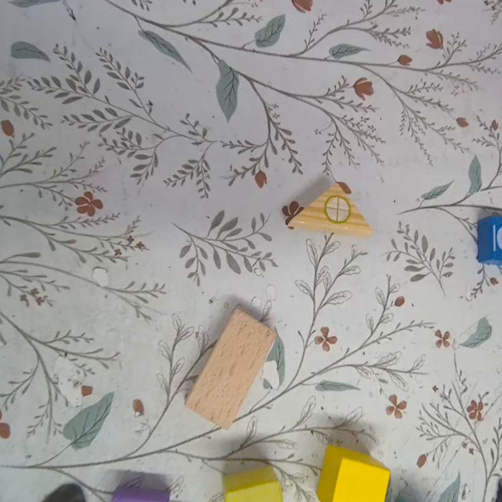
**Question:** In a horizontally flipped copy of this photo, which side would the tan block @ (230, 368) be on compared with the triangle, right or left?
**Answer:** right

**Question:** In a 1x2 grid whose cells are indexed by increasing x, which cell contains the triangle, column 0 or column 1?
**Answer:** column 1

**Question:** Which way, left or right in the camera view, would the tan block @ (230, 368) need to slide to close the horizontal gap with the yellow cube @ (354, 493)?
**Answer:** right

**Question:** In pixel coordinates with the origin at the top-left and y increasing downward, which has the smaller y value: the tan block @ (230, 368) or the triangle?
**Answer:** the triangle

